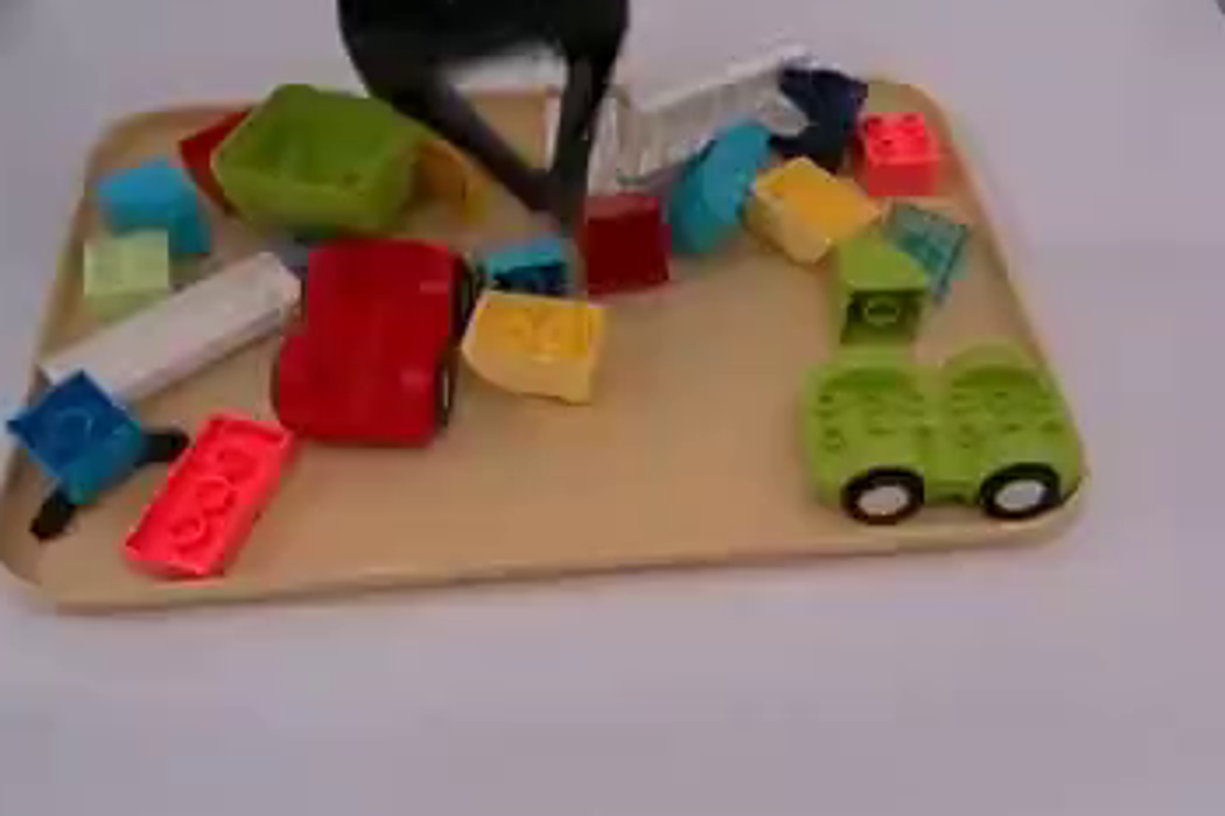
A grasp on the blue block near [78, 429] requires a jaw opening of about 1.5 inches.
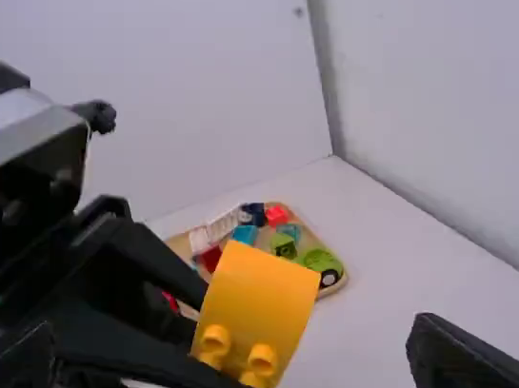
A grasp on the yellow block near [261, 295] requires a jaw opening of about 1.2 inches.
